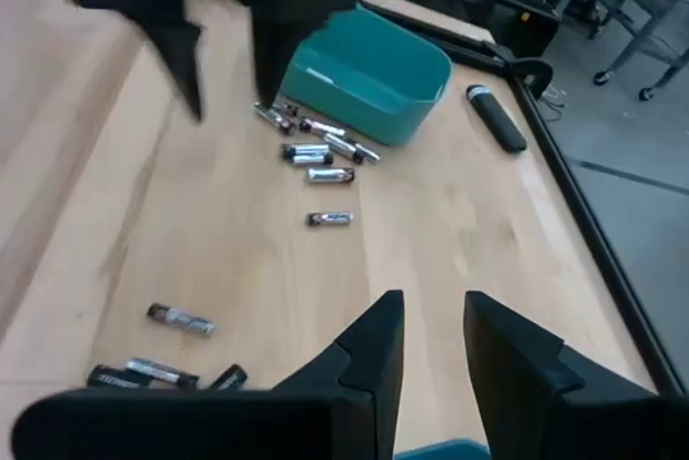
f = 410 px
If the dark coppery battery at (106, 377) were knocked directly away from the silvery battery at (319, 174), would it slide toward the left or right edge of the picture?
left
To line the dark coppery battery at (106, 377) up vertically with the silvery battery at (319, 174) in the picture, must the dark coppery battery at (106, 377) slide to the left?
no
Sorting objects by depth in ascending order, with depth measured from the camera, which comes last, the dark coppery battery at (106, 377) or the silvery battery at (319, 174)?
the silvery battery
If a torch held at the camera lights two identical objects, which ends up lit more weakly, the dark coppery battery at (106, 377) or the silvery battery at (319, 174)?
the silvery battery
